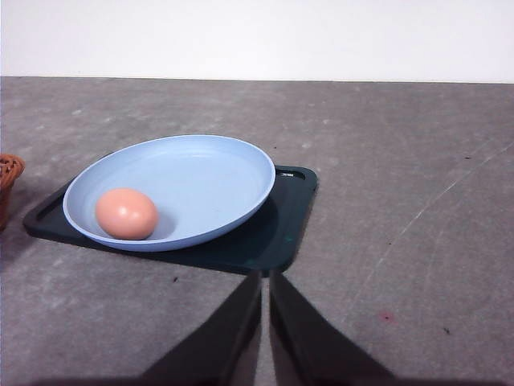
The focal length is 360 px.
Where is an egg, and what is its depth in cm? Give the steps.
Location: (126, 213)
Edge pixels: (95, 214), (158, 214)
Size in the image = 158 - 95 = 63 px
Actual size: about 5.1 cm
Depth = focal length * actual size / size in the image = 360 * 5.1 / 63 = 29.1 cm
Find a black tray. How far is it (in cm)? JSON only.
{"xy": [277, 233], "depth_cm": 32.1}
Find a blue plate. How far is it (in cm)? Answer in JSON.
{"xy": [210, 174], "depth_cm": 40.8}
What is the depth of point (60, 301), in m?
0.277
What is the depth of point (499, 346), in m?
0.226
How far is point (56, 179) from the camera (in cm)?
43.6
